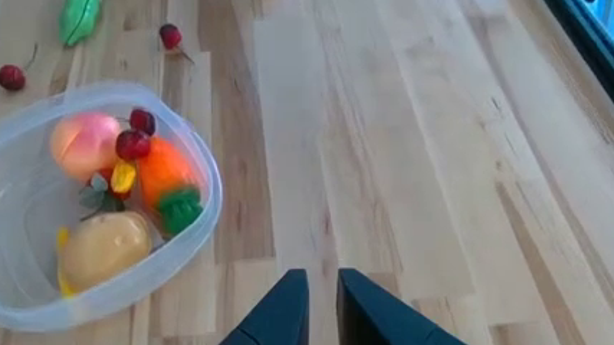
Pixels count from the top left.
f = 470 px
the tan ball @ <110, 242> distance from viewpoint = 278 millimeters.
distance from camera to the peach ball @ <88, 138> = 326 millimeters.
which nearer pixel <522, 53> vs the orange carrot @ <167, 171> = The orange carrot @ <167, 171>.
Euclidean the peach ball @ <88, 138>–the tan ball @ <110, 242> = 90 millimeters.
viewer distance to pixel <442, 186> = 376 millimeters.
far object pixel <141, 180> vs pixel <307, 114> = Pixel <307, 114>.
